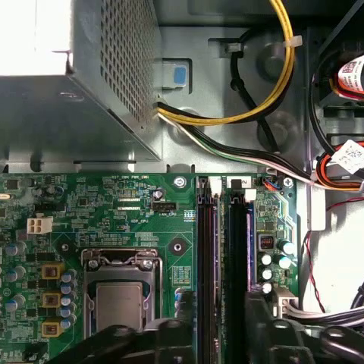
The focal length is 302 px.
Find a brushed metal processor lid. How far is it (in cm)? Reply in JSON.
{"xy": [121, 304], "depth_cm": 19.3}
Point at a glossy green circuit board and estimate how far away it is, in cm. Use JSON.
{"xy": [23, 220], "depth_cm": 20.0}
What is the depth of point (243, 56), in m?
0.217
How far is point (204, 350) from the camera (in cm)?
19.6
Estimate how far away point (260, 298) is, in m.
0.135
